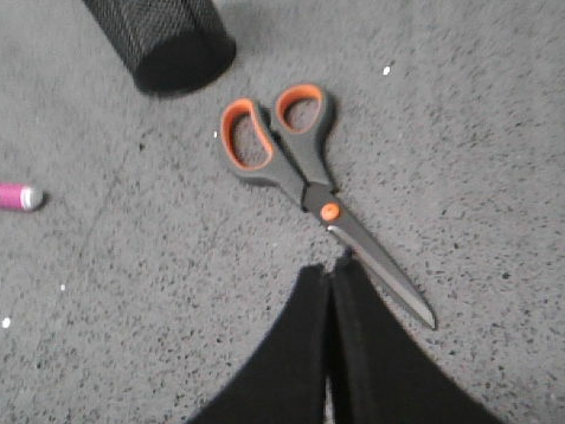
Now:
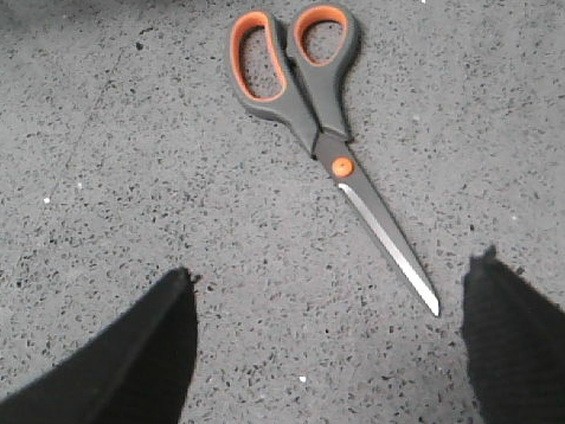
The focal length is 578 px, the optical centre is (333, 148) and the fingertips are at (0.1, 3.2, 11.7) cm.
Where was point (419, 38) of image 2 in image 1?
[387, 99]
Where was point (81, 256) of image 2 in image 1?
[96, 331]
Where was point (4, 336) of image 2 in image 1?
[26, 416]
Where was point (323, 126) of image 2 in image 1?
[309, 181]
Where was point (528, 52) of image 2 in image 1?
[483, 95]
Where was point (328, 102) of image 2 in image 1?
[311, 160]
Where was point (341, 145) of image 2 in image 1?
[327, 194]
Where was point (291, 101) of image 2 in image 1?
[279, 165]
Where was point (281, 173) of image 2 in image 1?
[276, 228]
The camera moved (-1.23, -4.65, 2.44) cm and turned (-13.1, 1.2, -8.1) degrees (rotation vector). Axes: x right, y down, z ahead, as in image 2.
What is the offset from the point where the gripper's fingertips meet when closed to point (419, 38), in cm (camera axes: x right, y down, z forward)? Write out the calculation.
In image 1: (387, 99)
Lens distortion: small
Corrected for the turn = (387, 99) rotated by (13.1, -1.2, 8.1) degrees = (393, -31)
Parallax in y = -31 - 38 = -69 px
Pixels from centre = -31 - 148 = -179 px
Depth = (focal length * move down - pixels from centre * move ahead) / parallax = (578 * (-4.65) - (-179) * 2.44) / (-69) = (-2687.7 - (-436.76)) / (-69) = -2250.94 / (-69) = 32.6 cm
Right of the camera = (x - centre x) * depth / focal length = (419 - 333) * 32.6 / 578 = 4.9 cm
Down from the camera = (y - centre y) * depth / focal length = (38 - 148) * 32.6 / 578 = -6.2 cm
From the fingertips = (right, down, depth) - fingertips = (4.9, -6.2, 32.6) - (0.1, 3.2, 11.7) = (4.8, -9.4, 20.9) cm
Between the fingers? no
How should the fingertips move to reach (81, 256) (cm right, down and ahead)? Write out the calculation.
In image 1: (96, 331)
Lens distortion: small
Corrected for the turn = (96, 331) rotated by (13.1, -1.2, 8.1) degrees = (77, 160)
Parallax in y = 160 - 256 = -96 px
Pixels from centre = 160 - 148 = 12 px
Depth = (focal length * move down - pixels from centre * move ahead) / parallax = (578 * (-4.65) - 12 * 2.44) / (-96) = (-2687.7 - 29.28) / (-96) = -2716.98 / (-96) = 28.3 cm
Right of the camera: about -12.2 cm
Down from the camera: about 5.2 cm
From the fingertips = (right, down, depth) - fingertips = (-12.2, 5.2, 28.3) - (0.1, 3.2, 11.7) = (-12.3, 2.0, 16.6) cm
Between the fingers? no
